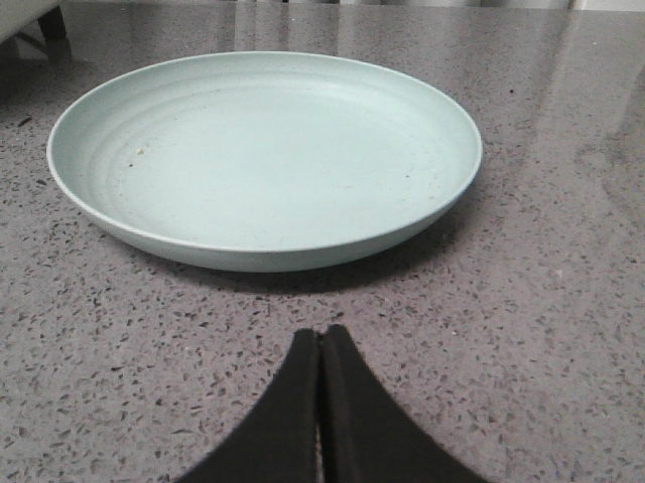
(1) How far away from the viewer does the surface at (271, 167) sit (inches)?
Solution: 10.2 inches
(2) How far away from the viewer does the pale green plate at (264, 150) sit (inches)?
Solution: 10.7 inches
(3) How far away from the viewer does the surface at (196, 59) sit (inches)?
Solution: 12.1 inches
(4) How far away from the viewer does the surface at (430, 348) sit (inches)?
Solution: 6.8 inches
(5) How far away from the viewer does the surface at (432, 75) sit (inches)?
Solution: 15.0 inches
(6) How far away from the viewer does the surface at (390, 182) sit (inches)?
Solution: 9.8 inches
